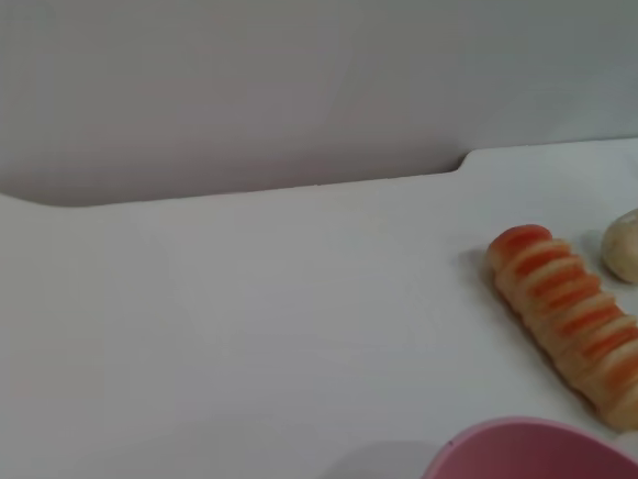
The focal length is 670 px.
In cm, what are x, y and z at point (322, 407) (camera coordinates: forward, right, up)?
(31.9, 0.2, -8.0)

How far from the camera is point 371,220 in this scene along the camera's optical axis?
0.45 metres

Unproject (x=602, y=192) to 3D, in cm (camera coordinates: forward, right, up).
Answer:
(60.8, 25.3, 4.2)

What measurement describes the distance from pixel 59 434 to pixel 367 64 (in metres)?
0.28

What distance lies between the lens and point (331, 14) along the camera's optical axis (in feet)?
1.25

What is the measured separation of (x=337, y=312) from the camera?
371 mm

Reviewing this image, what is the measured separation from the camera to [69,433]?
0.864ft

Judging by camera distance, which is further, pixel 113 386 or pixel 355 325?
pixel 355 325

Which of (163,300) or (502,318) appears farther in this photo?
(502,318)

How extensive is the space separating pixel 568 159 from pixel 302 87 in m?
0.33

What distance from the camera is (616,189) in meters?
0.63

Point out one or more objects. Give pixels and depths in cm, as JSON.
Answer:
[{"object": "bread", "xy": [580, 307], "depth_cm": 39.3}]

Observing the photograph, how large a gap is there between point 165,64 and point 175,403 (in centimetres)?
17.2

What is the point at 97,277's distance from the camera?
32.5 centimetres

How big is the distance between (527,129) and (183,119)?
1.130 feet

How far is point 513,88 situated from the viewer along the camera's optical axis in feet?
1.78

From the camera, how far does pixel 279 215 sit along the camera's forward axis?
1.359 feet
